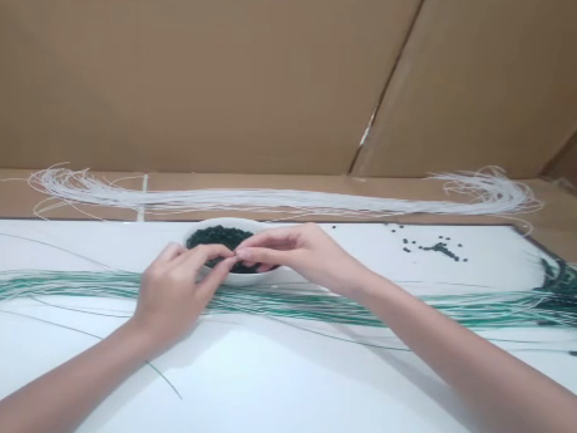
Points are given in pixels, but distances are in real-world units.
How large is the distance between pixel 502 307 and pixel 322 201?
0.261 meters

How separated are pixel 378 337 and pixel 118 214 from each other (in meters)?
0.350

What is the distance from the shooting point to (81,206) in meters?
0.484

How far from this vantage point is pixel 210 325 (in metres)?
0.357

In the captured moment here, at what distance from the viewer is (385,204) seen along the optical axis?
0.622 m

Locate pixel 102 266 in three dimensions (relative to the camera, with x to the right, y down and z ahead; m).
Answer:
(-0.200, 0.074, 0.398)

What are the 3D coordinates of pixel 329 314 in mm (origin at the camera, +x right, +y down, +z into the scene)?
(35, 125, 405)

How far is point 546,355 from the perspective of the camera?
424mm

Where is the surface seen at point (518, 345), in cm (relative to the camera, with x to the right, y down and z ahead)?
(20.3, 15.8, 43.2)

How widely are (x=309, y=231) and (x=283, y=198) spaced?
241 millimetres

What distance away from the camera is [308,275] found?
340 millimetres

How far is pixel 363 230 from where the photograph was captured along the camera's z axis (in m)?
0.569

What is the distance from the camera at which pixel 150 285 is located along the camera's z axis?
0.312 m

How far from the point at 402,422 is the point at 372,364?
0.055m

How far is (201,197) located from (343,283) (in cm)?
30.5

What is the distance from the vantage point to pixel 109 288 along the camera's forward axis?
364mm

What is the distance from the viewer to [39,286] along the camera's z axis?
13.73 inches
